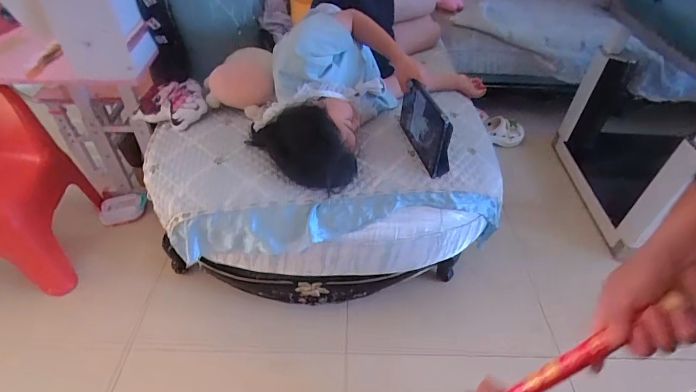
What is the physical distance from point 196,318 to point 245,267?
0.267 metres

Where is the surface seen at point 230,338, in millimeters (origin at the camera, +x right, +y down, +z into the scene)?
(-329, 399, 1114)

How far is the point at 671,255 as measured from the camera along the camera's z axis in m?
0.352

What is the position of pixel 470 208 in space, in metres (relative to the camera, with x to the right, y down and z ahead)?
(0.302, 0.031, 0.978)

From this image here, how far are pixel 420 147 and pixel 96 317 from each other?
1.055m

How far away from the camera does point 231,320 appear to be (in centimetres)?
113.1

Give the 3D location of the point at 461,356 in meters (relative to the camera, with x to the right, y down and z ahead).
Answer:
(0.314, 0.447, 1.106)

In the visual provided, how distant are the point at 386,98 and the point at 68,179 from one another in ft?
3.563

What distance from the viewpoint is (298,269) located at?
0.948 meters

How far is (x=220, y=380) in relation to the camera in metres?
1.081

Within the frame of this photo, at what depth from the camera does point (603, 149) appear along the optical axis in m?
1.867

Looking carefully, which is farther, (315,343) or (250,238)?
(315,343)

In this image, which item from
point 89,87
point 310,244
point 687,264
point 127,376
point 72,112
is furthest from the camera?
point 72,112

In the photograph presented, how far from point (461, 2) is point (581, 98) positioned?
755 mm

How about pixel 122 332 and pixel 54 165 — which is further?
pixel 54 165

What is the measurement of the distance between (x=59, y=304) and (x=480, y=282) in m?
1.277

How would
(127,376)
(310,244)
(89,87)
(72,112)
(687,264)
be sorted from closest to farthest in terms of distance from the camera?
(687,264)
(310,244)
(127,376)
(89,87)
(72,112)

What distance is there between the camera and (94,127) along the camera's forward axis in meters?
1.328

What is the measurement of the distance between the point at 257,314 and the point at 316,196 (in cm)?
43.2

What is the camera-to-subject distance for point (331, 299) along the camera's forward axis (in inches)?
44.08

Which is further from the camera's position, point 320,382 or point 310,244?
point 320,382

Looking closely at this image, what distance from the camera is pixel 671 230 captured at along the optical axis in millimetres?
354

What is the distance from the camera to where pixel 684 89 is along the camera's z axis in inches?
70.50
